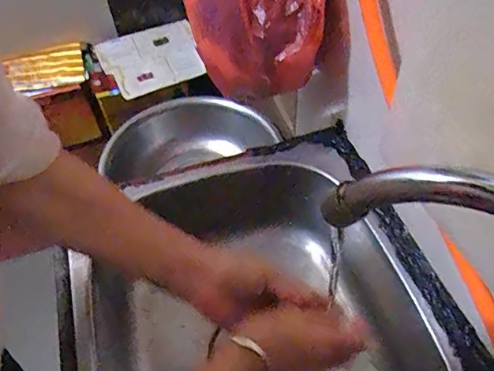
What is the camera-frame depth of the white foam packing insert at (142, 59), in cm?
150.2
